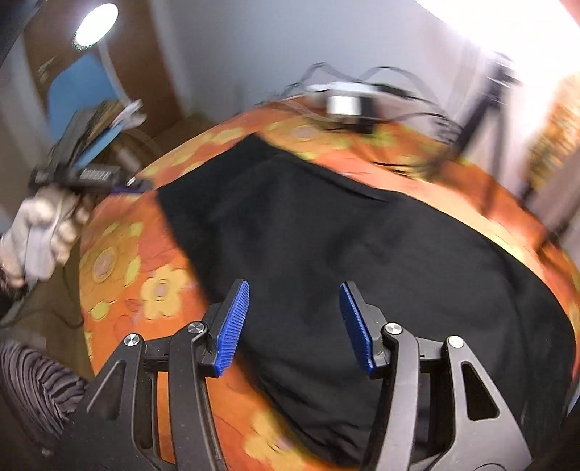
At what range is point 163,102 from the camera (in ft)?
3.85

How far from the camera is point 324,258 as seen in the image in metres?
0.22

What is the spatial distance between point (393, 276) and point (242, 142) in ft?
1.09

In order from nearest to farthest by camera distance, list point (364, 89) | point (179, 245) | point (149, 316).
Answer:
1. point (149, 316)
2. point (179, 245)
3. point (364, 89)

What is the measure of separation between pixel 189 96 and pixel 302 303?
167.9cm

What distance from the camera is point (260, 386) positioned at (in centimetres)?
14.6

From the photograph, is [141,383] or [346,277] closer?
[141,383]

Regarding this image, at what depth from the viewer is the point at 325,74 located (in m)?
0.44

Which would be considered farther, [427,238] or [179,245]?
[179,245]

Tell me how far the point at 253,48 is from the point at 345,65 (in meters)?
0.39

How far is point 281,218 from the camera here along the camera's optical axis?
0.25m

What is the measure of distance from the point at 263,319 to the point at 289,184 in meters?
0.17

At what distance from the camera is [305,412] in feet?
0.40

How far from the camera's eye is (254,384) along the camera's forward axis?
15.1 centimetres

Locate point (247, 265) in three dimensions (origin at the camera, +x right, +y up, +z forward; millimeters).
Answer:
(-43, -35, 217)

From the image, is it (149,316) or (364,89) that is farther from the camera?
(364,89)

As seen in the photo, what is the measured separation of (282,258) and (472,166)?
1.220 ft

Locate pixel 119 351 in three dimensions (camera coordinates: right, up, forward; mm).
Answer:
(-62, -44, 53)

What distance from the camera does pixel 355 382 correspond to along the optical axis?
0.444 feet

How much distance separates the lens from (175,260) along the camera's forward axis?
241 mm

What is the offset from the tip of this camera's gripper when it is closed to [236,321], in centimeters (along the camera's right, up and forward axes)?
(-2.5, -0.4, -3.8)

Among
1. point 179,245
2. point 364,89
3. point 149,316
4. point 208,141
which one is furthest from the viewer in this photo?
point 208,141

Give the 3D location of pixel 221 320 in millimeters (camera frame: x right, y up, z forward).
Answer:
(-28, -36, 81)

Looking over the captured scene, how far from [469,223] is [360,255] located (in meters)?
0.17

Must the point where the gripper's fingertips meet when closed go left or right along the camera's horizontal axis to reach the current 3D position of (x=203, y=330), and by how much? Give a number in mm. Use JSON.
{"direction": "left", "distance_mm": 34}

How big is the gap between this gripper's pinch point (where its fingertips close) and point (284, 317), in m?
0.06

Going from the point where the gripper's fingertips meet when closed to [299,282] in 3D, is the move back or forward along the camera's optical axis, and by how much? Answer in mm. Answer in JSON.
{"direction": "forward", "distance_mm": 73}
